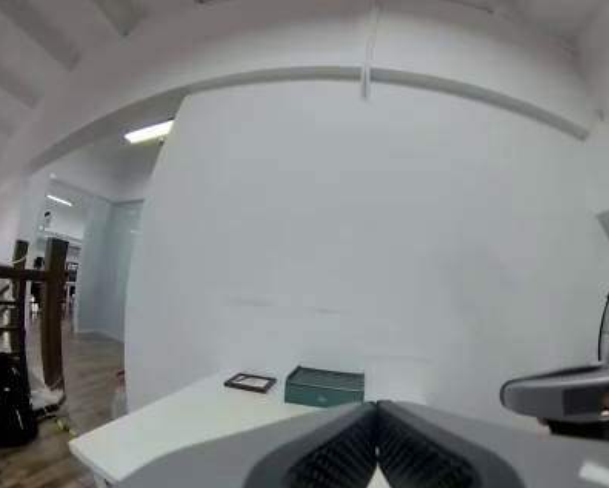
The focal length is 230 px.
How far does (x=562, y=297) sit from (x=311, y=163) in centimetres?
120.6

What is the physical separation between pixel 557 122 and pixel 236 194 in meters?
1.679

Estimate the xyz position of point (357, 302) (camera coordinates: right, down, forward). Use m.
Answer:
(0.180, 0.201, 0.771)

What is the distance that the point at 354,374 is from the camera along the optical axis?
27.46 inches

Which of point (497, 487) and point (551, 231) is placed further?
point (551, 231)

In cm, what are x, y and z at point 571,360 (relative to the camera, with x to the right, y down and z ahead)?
(108.4, 44.1, 46.9)

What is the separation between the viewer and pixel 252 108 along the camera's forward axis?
1156 mm

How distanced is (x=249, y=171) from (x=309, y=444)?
107.3 cm

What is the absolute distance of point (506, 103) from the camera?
0.849 metres

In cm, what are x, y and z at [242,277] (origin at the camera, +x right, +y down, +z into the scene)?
(-24.0, 12.4, 90.1)

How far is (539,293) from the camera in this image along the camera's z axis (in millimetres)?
602

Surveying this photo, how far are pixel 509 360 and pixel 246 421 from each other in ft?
3.017

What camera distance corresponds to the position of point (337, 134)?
3.242 ft

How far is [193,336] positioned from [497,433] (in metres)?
1.042

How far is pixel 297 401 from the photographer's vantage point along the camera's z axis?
60.1 centimetres

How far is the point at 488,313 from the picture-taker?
0.641 metres

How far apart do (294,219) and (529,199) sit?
101.0 cm

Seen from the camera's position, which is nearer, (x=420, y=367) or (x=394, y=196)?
(x=420, y=367)

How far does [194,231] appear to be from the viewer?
1.019 m

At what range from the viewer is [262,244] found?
3.017 ft

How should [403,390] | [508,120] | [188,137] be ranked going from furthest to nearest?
[188,137] → [508,120] → [403,390]

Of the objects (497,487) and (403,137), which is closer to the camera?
(497,487)

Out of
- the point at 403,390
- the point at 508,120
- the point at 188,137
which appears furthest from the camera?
the point at 188,137
